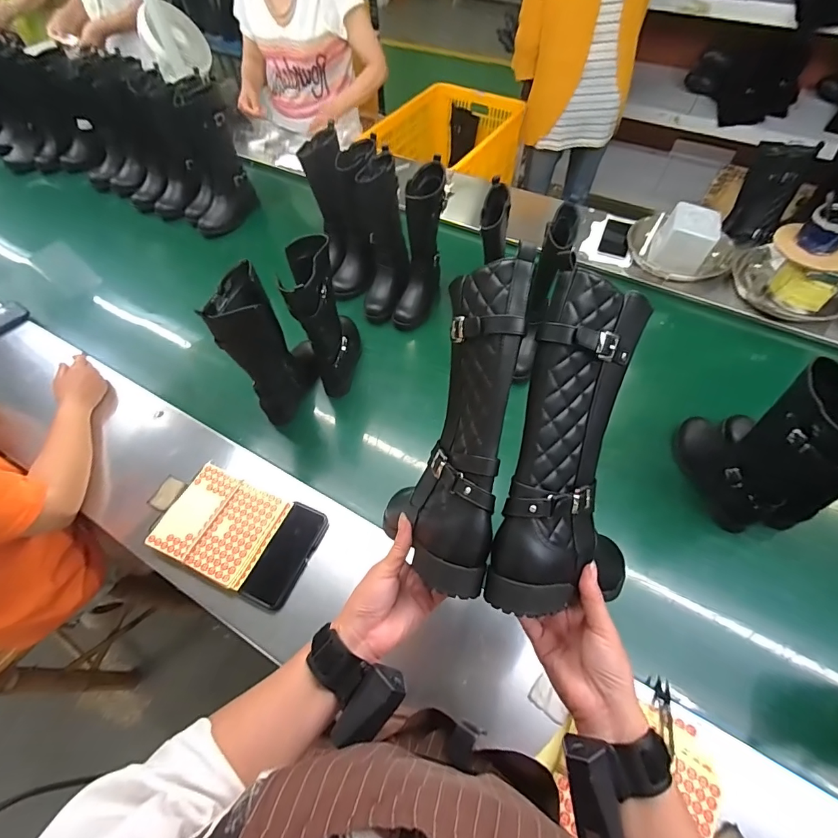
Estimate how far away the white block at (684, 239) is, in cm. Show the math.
Edges: (708, 208), (665, 271)
Physical size parallel to the image plane: about 18.5 cm
Size in the image = sqrt((708 - 665)^2 + (271 - 208)^2) = 76 px
Focal length: about 420 px
Depth = focal length * physical size / size in the image = 420 * 18.5 / 76 = 102.2 cm
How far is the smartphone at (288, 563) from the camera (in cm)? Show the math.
Edges: (313, 509), (256, 605)
Physical size parallel to the image plane: about 18.7 cm
Size in the image = sqrt((313 - 256)^2 + (605 - 509)^2) = 112 px
Depth = focal length * physical size / size in the image = 420 * 18.7 / 112 = 70.1 cm
